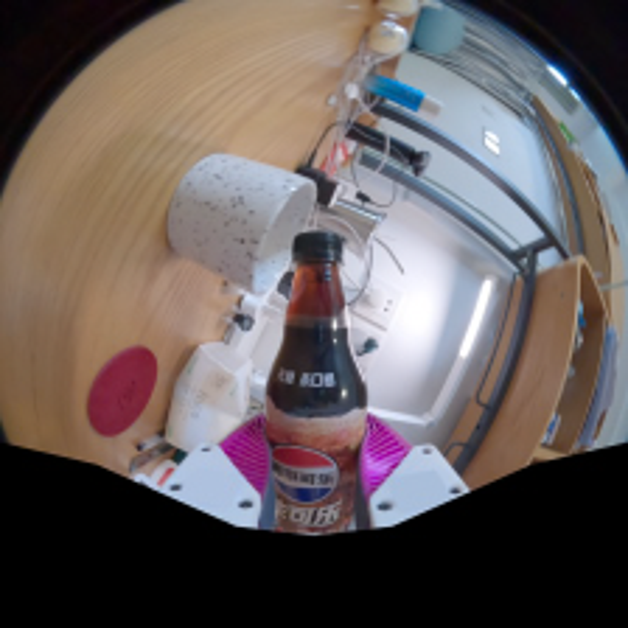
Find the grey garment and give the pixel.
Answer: I can't find the grey garment in this picture.
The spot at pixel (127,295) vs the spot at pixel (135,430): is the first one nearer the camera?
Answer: yes
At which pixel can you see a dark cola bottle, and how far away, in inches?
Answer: (315,351), 4 inches
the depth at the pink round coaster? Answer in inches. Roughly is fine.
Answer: The camera is 5 inches from the pink round coaster.
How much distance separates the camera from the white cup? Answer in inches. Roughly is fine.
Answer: Close to 4 inches.
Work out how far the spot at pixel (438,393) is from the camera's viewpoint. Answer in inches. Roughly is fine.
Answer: Looks like 19 inches.
